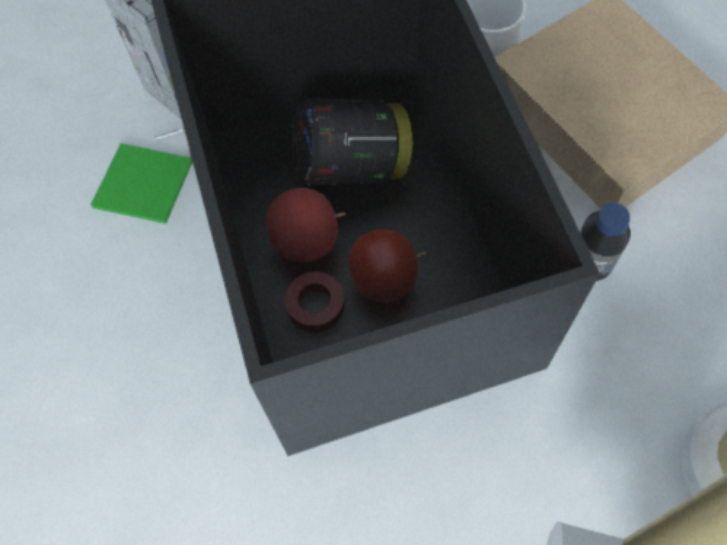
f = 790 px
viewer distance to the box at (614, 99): 32.5 inches.
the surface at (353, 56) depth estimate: 33.1 inches.
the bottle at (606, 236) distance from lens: 28.7 inches.
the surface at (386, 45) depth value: 33.1 inches.
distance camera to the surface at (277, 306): 31.3 inches.
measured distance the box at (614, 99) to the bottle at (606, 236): 7.3 inches.
